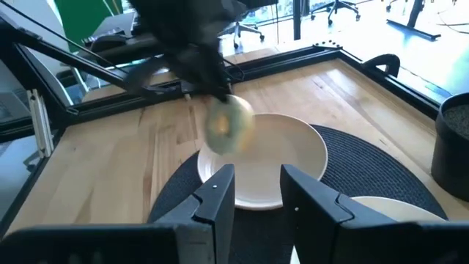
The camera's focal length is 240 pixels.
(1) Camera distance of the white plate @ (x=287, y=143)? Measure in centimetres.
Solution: ~40.8 centimetres.
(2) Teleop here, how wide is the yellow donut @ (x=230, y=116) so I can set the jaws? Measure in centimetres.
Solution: ~6.6 centimetres.
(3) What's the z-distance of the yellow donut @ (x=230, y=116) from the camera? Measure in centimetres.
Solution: ~30.4 centimetres.
